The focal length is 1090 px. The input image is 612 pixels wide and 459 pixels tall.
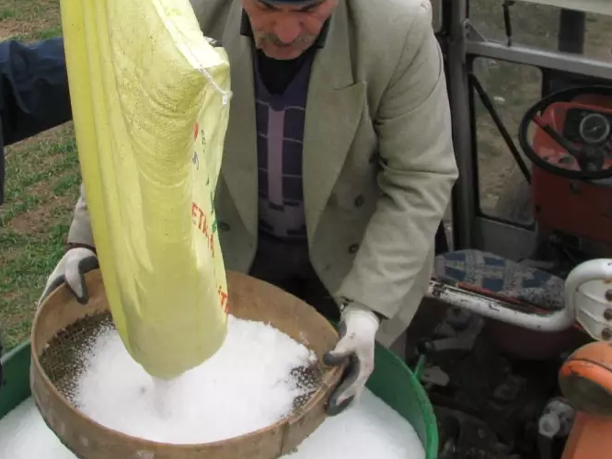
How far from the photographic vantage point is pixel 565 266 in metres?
3.31

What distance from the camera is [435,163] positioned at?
7.93 feet

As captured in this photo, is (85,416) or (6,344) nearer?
(85,416)

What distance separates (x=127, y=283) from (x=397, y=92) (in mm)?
824

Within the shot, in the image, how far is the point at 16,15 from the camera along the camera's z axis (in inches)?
323

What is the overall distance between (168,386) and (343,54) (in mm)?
799

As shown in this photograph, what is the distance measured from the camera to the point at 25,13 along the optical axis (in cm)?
825

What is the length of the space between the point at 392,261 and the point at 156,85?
935 mm

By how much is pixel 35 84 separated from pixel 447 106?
0.98 m

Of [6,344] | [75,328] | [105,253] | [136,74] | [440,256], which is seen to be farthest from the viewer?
[6,344]

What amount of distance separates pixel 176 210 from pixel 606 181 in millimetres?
1722

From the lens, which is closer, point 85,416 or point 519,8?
point 85,416

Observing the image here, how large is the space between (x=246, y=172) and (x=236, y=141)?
8 centimetres

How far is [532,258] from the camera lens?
342 cm

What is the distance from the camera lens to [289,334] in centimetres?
237

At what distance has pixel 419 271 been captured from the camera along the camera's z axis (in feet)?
8.21

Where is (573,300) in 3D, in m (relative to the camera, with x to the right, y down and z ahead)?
(0.63, 0.17, 2.63)

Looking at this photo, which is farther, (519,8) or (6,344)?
(6,344)

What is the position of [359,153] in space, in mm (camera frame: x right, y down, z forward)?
(120, -173, 2461)

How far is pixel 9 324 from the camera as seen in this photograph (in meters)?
4.38

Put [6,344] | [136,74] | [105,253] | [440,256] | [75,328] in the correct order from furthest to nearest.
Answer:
[6,344]
[440,256]
[75,328]
[105,253]
[136,74]

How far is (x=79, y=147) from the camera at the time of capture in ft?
6.26

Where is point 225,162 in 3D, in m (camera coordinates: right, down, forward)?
(-0.18, -0.15, 2.48)
